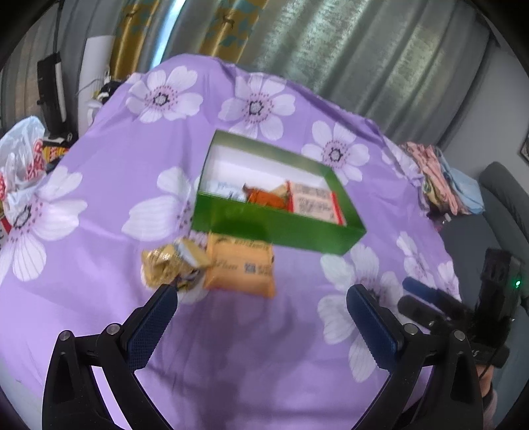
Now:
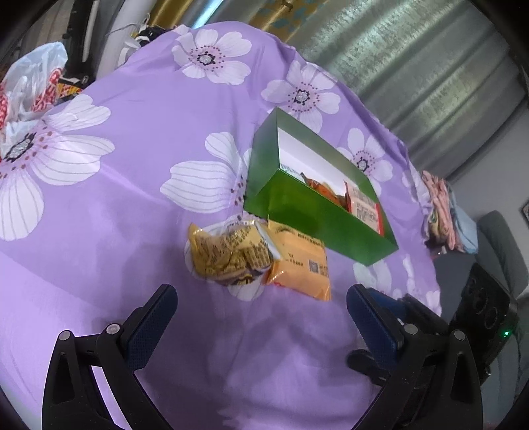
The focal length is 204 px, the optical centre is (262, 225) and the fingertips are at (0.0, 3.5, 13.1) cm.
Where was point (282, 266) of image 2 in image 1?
[214, 272]
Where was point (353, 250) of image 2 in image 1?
[318, 243]
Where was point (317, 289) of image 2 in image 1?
[258, 288]
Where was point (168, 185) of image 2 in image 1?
[127, 225]
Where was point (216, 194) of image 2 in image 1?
[164, 223]
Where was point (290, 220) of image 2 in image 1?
[233, 230]
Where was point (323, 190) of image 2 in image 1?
[264, 196]
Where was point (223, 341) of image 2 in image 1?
[174, 340]
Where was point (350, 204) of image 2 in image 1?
[292, 202]
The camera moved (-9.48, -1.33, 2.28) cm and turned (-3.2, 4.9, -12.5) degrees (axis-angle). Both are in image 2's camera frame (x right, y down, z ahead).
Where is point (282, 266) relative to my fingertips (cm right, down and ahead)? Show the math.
Same point in image 1: (214, 272)
Lens distortion: small
Without the rotation = (214, 272) rotated by (3.2, -4.9, 12.5) degrees = (188, 248)
Disparity in x = 188 - 282 = -94 px
Pixels from centre = 188 - 262 = -74 px
Depth = (focal length * move right - pixels from centre * move ahead) / disparity = (204 * (-9.48) - (-74) * 2.28) / (-94) = (-1933.92 - (-168.72)) / (-94) = -1765.2 / (-94) = 18.8 cm
Right of the camera = (x - centre x) * depth / focal length = (282 - 262) * 18.8 / 204 = 1.8 cm
Down from the camera = (y - centre y) * depth / focal length = (266 - 225) * 18.8 / 204 = 3.8 cm
Offset = (right, down, depth) - fingertips = (1.8, 3.8, 18.8) - (0.0, 3.5, 13.1) = (1.8, 0.3, 5.7) cm
Between the fingers? no
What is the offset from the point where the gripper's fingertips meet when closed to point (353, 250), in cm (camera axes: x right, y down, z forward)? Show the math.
Same point in image 1: (318, 243)
Lens distortion: too large to triangulate
Depth by eye: about 29.5 cm
Right of the camera: about 14.1 cm
Down from the camera: about 3.8 cm
Offset = (right, down, depth) - fingertips = (14.1, 3.8, 29.5) - (0.0, 3.5, 13.1) = (14.1, 0.3, 16.4) cm
Between the fingers? no
